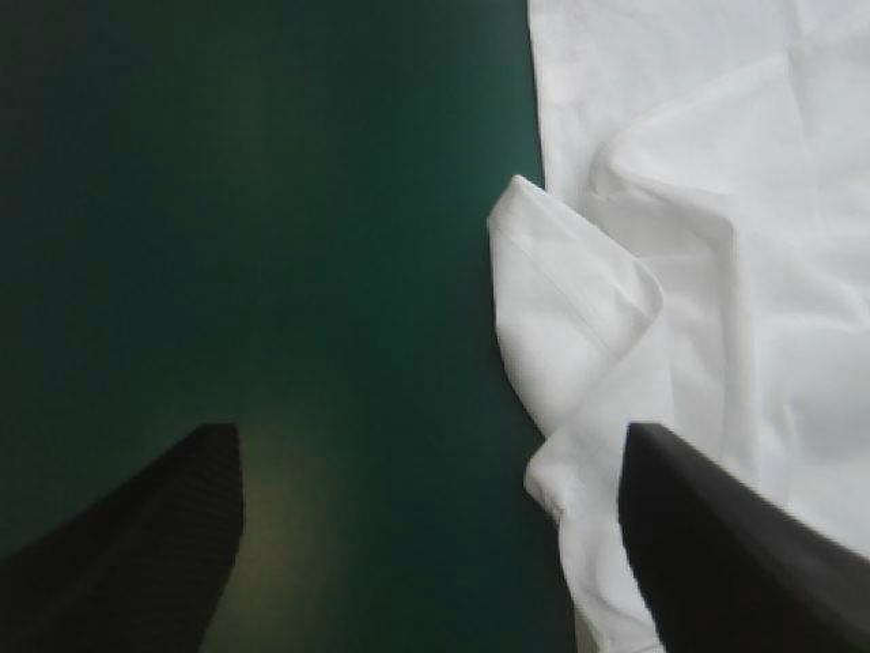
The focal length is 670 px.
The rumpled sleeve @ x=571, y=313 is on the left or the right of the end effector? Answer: For alignment with the rumpled sleeve @ x=571, y=313, the direction of travel is right.
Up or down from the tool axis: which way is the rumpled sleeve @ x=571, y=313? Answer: To aim directly at the rumpled sleeve @ x=571, y=313, the end effector must shift, in its own frame, down.
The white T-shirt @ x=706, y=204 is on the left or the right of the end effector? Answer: For alignment with the white T-shirt @ x=706, y=204, the direction of travel is right.
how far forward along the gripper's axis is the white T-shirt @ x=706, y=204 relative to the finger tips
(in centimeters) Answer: The forward distance from the fingertips along the approach axis to the white T-shirt @ x=706, y=204 is 18.7 cm.
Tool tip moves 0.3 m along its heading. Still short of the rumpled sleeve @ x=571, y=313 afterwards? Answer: No.
